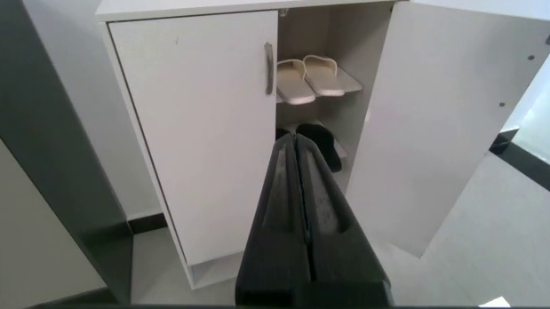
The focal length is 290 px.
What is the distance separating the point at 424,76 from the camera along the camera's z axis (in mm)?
540

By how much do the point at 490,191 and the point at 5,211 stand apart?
4.829 ft

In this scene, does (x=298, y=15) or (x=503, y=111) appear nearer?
(x=503, y=111)

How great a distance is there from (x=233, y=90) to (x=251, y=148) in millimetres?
136

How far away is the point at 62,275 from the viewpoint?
644 mm

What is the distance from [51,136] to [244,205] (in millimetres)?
420

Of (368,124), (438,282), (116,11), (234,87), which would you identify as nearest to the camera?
(116,11)

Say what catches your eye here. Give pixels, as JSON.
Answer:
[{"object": "black slippers", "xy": [318, 142]}]

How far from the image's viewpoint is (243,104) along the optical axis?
0.537 meters

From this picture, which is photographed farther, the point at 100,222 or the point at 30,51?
the point at 100,222

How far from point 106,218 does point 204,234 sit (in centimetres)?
27.7

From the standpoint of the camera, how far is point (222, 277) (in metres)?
0.858

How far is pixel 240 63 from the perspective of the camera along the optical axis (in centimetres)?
49.1

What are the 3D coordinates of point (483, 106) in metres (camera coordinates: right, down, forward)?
(0.368, -0.084, 0.507)

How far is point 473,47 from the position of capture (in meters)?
0.472

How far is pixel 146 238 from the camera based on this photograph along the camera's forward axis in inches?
37.80

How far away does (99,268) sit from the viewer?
0.658 metres

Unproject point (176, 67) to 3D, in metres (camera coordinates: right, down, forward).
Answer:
(-0.159, -0.141, 0.461)
